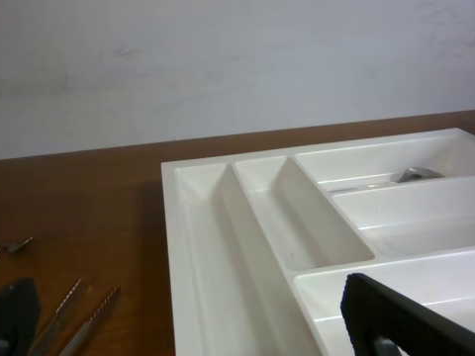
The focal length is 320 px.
Taking the tray at pixel x=237, y=275 as reference, the knife at pixel x=87, y=329 appears on the left side in the photo.
Considering only the image's vertical axis, the way the knife at pixel x=87, y=329 lies from the tray at pixel x=237, y=275 is down.
